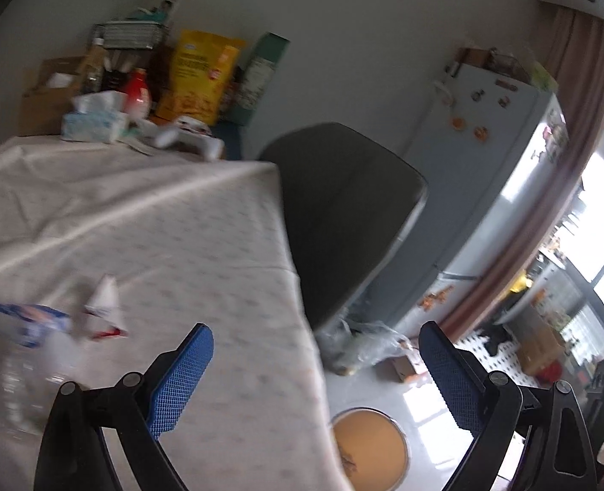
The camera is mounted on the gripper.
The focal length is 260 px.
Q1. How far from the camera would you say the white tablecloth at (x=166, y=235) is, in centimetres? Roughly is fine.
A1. About 29 centimetres.

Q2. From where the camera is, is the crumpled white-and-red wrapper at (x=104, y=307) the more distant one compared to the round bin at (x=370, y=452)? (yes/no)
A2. no

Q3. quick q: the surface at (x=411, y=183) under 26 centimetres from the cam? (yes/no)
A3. no

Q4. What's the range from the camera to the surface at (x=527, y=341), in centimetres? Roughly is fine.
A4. Its depth is about 172 centimetres.

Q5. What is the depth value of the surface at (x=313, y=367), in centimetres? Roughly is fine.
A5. Looks like 24 centimetres.

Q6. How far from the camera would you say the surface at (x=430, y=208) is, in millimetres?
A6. Close to 989 millimetres.

